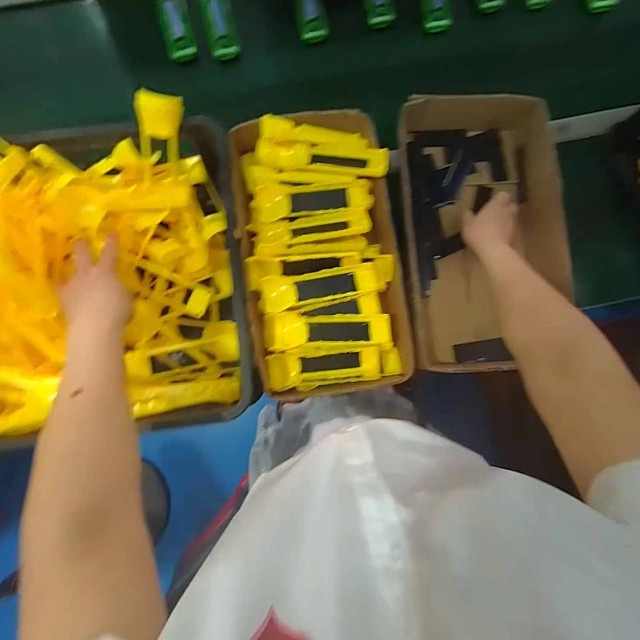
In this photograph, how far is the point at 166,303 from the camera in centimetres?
52.3

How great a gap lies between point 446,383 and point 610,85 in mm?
794

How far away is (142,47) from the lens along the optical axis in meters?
0.652

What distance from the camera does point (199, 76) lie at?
0.667 metres

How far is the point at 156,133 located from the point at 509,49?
0.706m

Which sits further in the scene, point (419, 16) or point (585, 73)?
point (585, 73)

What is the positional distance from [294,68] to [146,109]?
399mm

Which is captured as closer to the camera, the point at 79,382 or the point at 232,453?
the point at 79,382

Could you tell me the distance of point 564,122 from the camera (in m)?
0.635

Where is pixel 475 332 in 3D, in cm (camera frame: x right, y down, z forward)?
(25.2, 2.0, 57.2)

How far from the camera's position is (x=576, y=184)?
2.301 feet

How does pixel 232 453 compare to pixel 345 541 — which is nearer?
pixel 345 541

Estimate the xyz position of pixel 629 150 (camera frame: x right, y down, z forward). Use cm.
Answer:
(53.2, -29.2, 60.7)

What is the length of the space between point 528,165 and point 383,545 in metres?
0.625

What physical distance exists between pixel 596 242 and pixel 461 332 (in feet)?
1.165

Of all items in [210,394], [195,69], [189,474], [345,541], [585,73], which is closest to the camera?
[345,541]

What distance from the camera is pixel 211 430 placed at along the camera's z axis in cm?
124.6

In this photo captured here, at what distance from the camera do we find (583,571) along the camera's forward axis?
19.5cm

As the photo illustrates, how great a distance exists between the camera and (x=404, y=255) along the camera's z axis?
534 mm

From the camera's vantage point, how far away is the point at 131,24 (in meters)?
0.644

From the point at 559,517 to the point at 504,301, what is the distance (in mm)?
262

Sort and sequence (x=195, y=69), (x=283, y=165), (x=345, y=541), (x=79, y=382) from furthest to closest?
(x=195, y=69)
(x=283, y=165)
(x=79, y=382)
(x=345, y=541)

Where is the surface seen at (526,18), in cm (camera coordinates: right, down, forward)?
(41.8, -60.9, 71.4)
